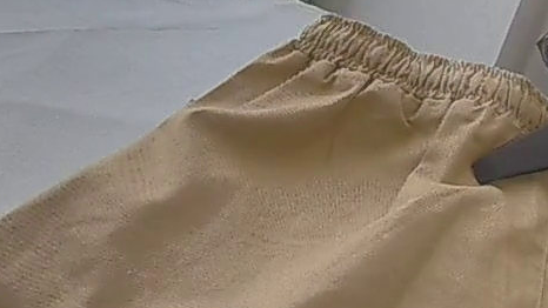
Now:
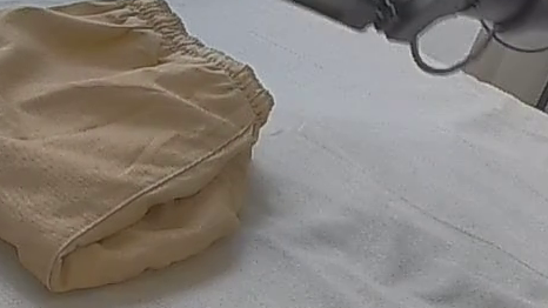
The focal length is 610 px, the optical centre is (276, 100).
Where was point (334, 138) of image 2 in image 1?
hidden
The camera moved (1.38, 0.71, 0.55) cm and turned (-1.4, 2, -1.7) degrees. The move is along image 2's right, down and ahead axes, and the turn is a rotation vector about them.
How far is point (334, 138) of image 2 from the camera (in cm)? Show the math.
Match in image 1: hidden, so can't triangulate
Depth by eye ≈ 56.7 cm
